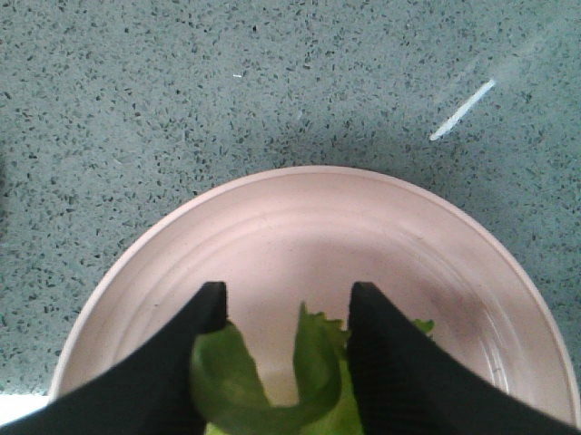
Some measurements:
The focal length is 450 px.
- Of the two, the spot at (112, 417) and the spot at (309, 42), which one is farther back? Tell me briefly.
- The more distant is the spot at (309, 42).
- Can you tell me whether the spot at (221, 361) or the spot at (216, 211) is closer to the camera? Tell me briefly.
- The spot at (221, 361), it seems.
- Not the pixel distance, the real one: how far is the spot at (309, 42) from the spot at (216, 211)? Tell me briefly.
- About 103 mm.
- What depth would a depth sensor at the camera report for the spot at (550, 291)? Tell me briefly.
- Around 222 mm.
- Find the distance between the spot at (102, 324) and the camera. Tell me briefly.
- 176 mm from the camera.
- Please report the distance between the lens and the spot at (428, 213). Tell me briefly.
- About 198 mm.
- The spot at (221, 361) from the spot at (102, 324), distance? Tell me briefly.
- Somewhere around 89 mm.
